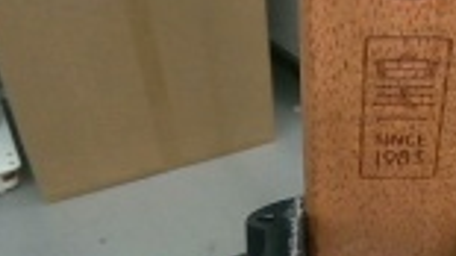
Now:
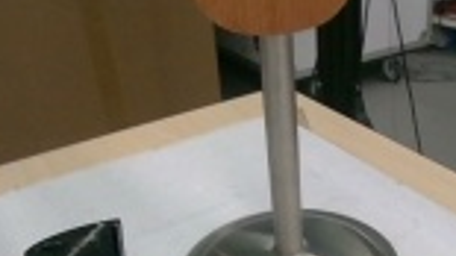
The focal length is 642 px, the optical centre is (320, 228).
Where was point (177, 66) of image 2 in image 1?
[229, 77]
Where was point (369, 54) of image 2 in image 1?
hidden
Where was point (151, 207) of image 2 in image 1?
out of view
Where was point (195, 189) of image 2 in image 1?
out of view
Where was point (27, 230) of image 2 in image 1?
out of view
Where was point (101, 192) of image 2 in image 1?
out of view
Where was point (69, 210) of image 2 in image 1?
out of view
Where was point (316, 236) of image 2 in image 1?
out of view
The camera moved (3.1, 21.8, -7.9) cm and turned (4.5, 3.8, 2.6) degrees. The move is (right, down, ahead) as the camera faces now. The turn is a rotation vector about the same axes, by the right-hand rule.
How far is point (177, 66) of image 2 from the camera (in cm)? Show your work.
In image 1: (229, 77)
Lens distortion: small
With the camera's turn undone = (229, 77) rotated by (-4.5, -3.8, -2.6) degrees = (181, 133)
Disparity in y = 133 − 66 = 67 px
Pixels from centre = 133 − 228 = -95 px
Depth = (focal length × move down − pixels from centre × move ahead) ÷ disparity = (642 × 21.8 − (-95) × (-7.9)) ÷ 67 = (13995.6 − 750.5) ÷ 67 = 13245.1 ÷ 67 = 197.7 cm
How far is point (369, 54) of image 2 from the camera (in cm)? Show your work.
In image 1: hidden, so can't triangulate
Depth by eye ≈ 236.7 cm
